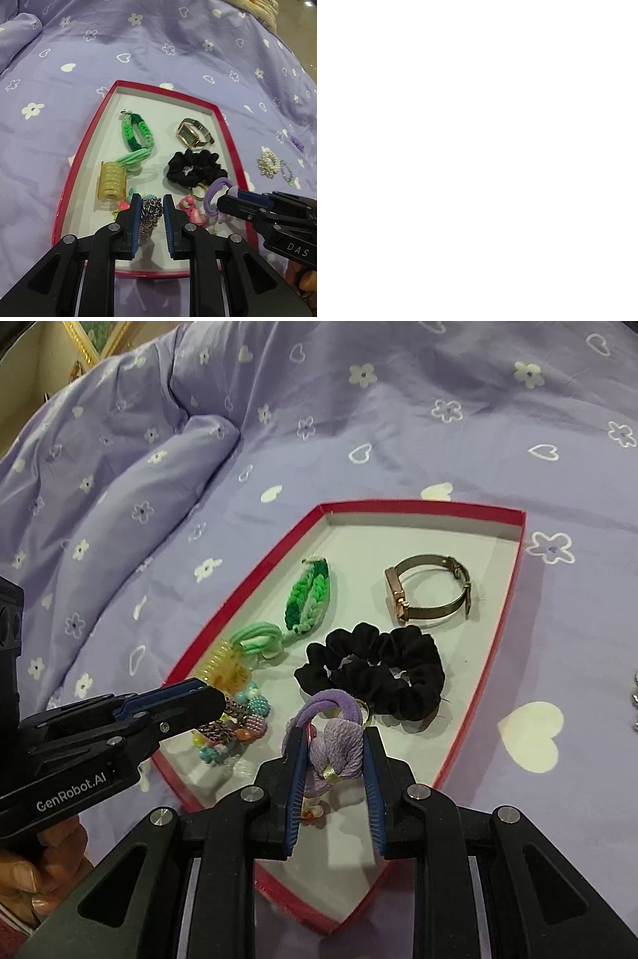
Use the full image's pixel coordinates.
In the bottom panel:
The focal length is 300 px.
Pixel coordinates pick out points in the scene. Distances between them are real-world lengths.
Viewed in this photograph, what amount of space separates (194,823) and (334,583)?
0.215 meters

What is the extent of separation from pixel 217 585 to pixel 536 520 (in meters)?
0.334

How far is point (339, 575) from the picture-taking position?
0.845 ft

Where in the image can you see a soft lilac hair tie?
[333,744]

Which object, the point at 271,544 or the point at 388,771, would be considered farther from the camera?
the point at 271,544

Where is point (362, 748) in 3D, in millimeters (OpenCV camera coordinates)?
(17, 42, 110)

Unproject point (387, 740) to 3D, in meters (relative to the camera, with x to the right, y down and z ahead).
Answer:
(0.036, 0.053, 0.151)

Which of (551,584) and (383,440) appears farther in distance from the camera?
(383,440)

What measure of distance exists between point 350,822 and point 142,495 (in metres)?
0.623

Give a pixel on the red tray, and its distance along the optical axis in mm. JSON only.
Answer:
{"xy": [492, 560], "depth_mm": 198}

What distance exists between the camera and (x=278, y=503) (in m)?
0.388

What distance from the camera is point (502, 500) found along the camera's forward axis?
228 mm

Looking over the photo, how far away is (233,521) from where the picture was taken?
41.8 cm

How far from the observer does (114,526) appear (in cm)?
45.0

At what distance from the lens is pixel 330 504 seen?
302mm

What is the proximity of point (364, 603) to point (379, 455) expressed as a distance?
246 millimetres

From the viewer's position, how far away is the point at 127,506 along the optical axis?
45.9cm

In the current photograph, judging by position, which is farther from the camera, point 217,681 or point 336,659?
point 217,681

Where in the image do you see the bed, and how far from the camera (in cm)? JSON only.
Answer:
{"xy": [424, 444], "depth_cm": 30.5}

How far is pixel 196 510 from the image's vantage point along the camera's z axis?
1.763 ft
